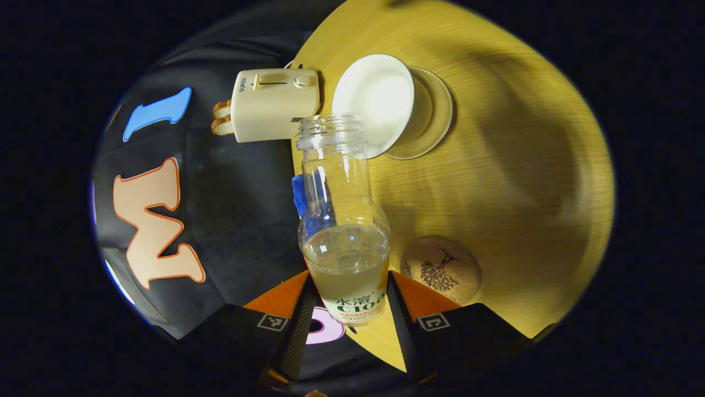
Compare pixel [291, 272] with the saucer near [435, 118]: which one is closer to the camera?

saucer near [435, 118]

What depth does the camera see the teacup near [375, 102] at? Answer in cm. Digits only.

12.0

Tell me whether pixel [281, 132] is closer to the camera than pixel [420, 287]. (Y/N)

N.

